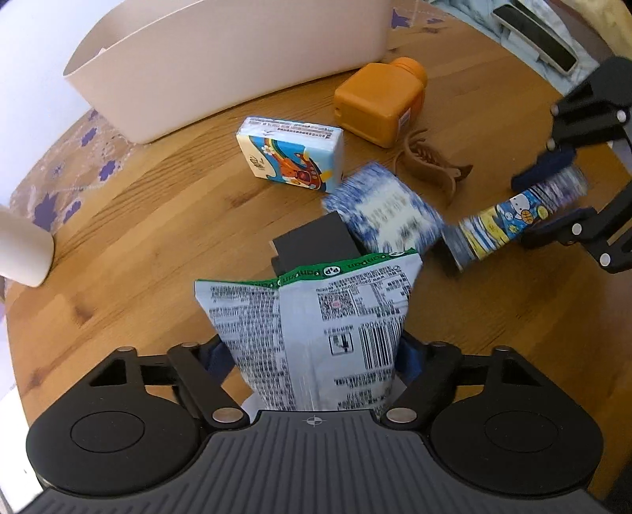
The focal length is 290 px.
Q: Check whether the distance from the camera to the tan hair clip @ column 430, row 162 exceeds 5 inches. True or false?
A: true
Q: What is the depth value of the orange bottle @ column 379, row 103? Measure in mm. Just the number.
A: 177
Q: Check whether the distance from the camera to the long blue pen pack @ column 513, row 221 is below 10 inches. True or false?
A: true
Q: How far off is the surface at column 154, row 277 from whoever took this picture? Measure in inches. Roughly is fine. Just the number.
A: 8
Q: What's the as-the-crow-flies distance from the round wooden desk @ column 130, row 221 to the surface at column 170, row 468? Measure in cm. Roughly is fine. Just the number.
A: 25
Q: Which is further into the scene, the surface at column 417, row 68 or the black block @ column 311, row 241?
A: surface at column 417, row 68
